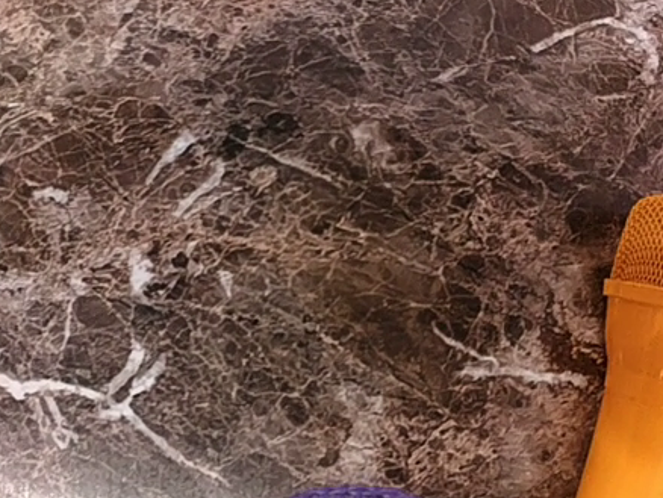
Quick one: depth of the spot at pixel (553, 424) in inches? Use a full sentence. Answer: From where the picture was taken, the spot at pixel (553, 424) is about 6.4 inches away.
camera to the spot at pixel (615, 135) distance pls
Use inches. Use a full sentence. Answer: From the lens, the spot at pixel (615, 135) is about 6.6 inches away.
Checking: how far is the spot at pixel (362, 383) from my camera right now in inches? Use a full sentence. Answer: Looking through the camera, the spot at pixel (362, 383) is about 6.5 inches away.
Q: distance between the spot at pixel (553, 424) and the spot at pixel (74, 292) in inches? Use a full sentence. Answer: distance from the spot at pixel (553, 424) to the spot at pixel (74, 292) is roughly 6.9 inches
